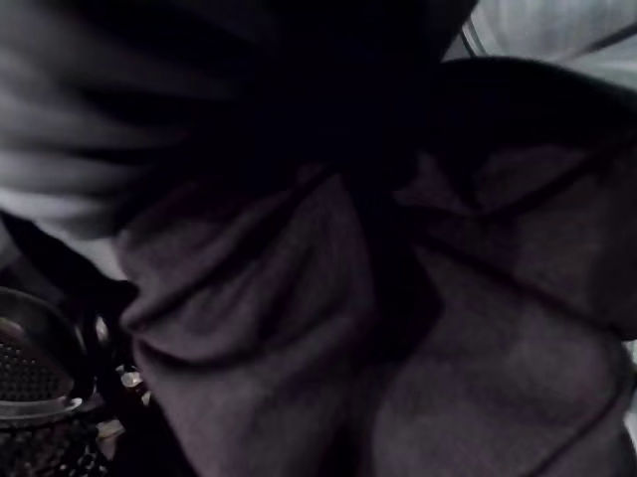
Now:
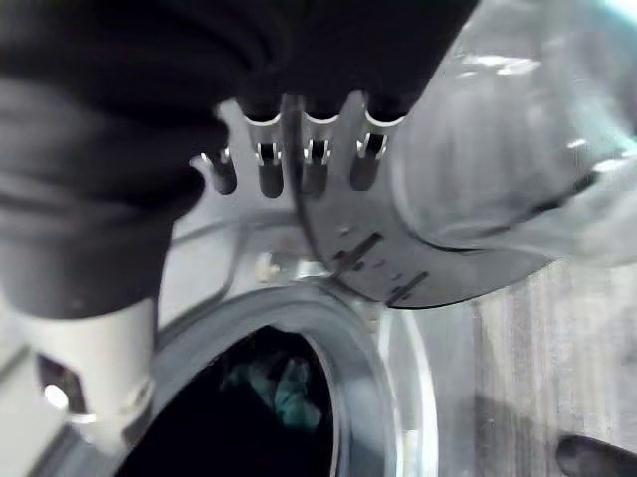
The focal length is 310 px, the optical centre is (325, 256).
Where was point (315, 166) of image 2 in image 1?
moved
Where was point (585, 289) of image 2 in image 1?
moved
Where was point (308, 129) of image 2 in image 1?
moved
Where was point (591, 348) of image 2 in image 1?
moved
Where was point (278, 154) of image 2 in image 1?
moved
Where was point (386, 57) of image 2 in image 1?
on the gripper
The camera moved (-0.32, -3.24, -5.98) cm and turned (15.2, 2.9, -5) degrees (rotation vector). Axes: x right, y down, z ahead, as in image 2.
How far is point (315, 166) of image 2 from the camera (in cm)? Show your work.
In image 1: it moved, so can't triangulate
Depth ≈ 14.6 cm
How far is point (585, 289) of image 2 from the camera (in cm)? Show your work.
In image 1: it moved, so can't triangulate
Depth ≈ 5.7 cm
